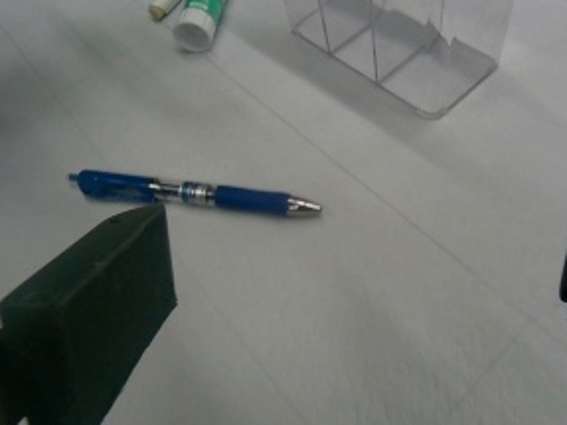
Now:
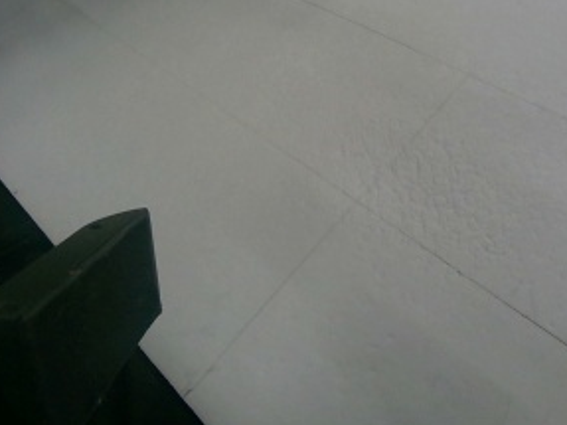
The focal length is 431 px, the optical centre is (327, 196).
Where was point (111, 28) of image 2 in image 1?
[111, 159]
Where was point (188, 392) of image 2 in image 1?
out of view
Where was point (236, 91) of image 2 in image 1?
[236, 283]
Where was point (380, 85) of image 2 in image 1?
[414, 313]
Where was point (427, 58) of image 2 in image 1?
[478, 280]
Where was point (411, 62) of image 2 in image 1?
[458, 282]
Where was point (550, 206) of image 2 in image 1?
out of view
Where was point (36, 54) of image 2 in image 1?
[26, 179]
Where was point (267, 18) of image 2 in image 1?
[287, 179]
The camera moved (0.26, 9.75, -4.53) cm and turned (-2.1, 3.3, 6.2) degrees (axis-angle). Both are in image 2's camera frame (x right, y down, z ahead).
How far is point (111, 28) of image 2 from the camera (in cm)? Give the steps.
Match in image 1: (111, 159)
Lens distortion: small
Corrected for the turn = (111, 159) rotated by (2.1, -3.3, -6.2) degrees = (75, 167)
Disparity in y = 167 - 28 = 139 px
Pixels from centre = 167 - 196 = -29 px
Depth = (focal length × move down - pixels from centre × move ahead) / disparity = (431 × 9.75 - (-29) × (-4.53)) / 139 = (4202.25 - 131.37) / 139 = 4070.88 / 139 = 29.3 cm
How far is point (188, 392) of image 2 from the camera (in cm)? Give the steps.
Match in image 1: out of view, so can't triangulate
Estimated depth ≈ 17.1 cm
